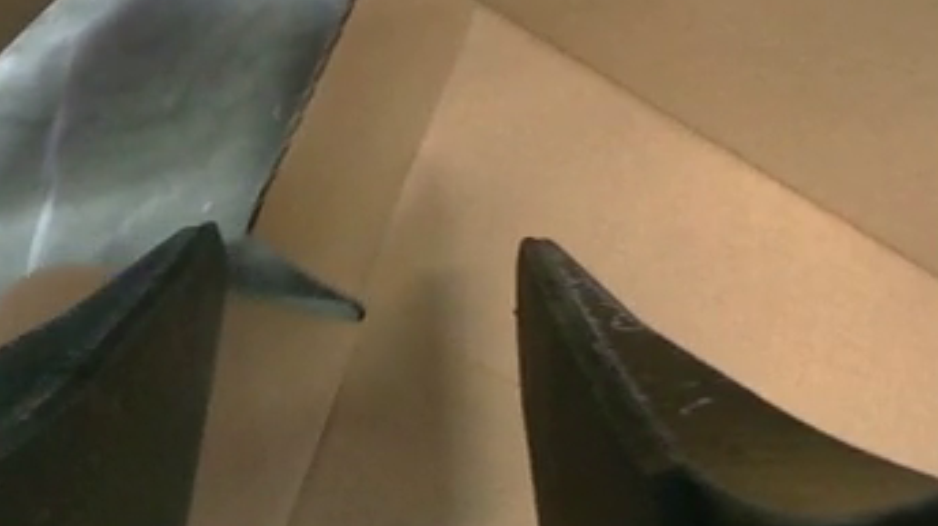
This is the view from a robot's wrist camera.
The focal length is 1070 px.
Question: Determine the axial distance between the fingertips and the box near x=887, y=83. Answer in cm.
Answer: 4.5 cm

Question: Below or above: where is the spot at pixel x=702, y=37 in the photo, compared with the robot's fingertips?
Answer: above

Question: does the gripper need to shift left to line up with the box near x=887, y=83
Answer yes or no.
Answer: no

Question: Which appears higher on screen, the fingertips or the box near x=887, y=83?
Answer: the box near x=887, y=83

